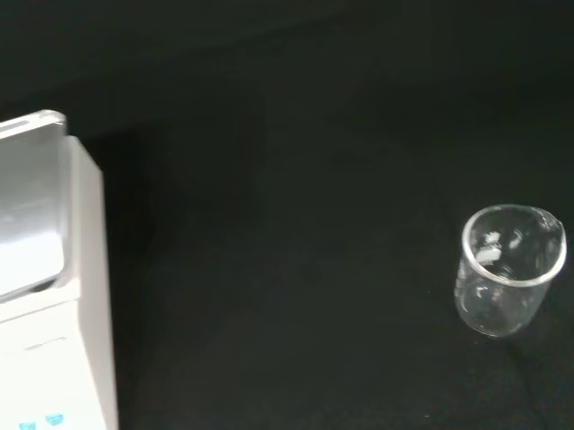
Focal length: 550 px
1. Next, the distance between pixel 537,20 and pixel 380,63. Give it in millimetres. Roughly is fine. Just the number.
153
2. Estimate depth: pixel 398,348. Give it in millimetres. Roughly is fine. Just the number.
354
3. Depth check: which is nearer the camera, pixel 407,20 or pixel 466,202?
pixel 466,202
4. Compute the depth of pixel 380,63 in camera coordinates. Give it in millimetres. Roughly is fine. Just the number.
516
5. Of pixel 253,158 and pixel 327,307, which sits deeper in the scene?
pixel 253,158
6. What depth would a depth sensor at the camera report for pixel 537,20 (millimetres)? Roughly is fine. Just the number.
520
